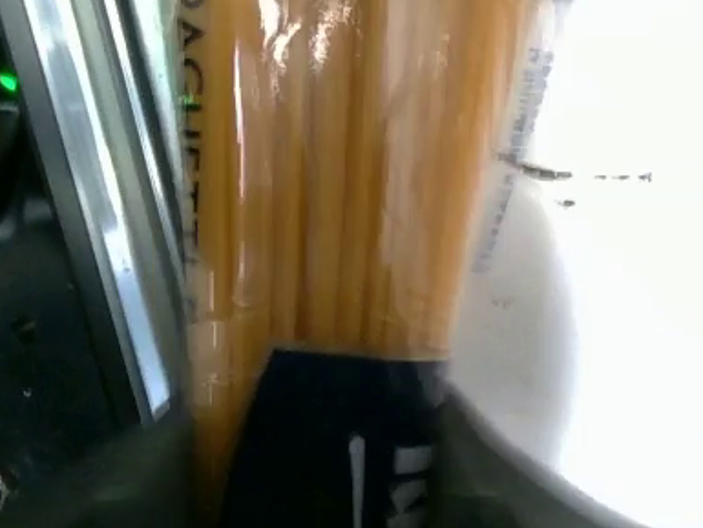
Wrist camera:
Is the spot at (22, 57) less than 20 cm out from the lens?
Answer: Yes.
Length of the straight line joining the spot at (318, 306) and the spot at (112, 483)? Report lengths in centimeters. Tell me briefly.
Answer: Around 3.6 cm.
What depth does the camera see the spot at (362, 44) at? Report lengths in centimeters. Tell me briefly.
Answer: The camera is 9.4 cm from the spot at (362, 44).
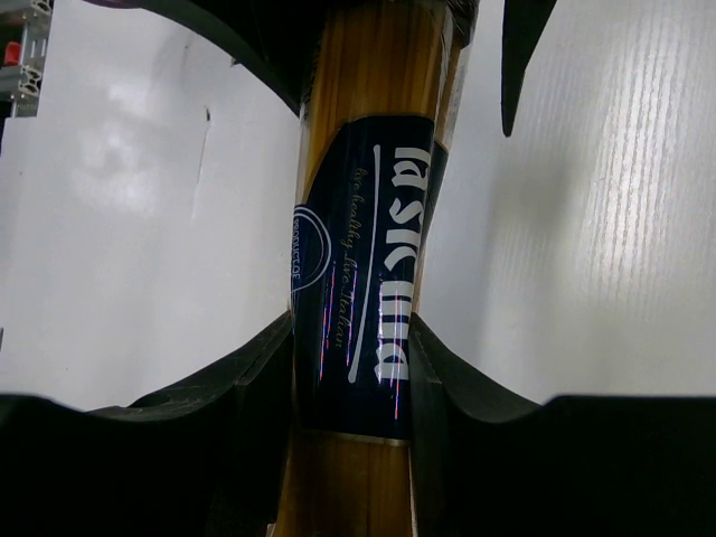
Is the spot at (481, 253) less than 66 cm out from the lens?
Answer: Yes.
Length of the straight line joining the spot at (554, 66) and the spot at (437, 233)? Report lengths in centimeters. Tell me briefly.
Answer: Around 14.5 cm.
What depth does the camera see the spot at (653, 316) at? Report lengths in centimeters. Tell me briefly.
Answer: The camera is 27.5 cm from the spot at (653, 316).
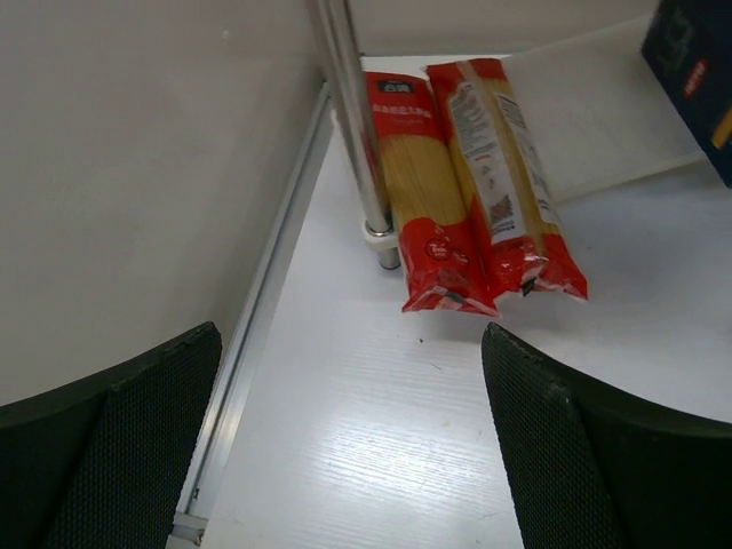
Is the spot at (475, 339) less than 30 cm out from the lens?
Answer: No.
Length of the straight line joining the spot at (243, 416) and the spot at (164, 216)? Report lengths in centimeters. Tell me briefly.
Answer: Around 20.1 cm.
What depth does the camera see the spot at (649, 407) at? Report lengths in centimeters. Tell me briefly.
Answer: The camera is 8.0 cm from the spot at (649, 407).
